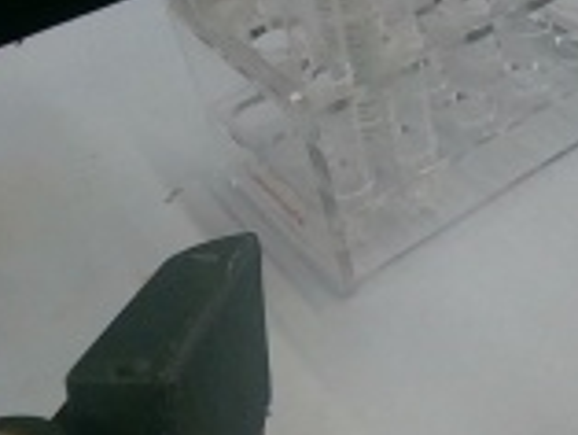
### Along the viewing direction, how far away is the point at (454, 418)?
211 millimetres

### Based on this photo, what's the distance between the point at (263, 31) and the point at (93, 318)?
106 millimetres

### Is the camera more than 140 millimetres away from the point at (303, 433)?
Yep

